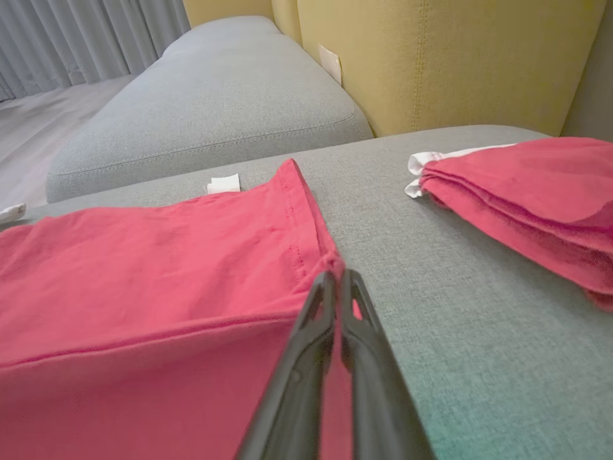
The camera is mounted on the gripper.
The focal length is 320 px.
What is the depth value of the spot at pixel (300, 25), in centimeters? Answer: 136.3 cm
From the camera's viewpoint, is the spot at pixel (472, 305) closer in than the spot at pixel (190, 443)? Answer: No
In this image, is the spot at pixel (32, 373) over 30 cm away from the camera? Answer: No
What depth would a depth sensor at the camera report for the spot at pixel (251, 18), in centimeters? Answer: 197.0 cm
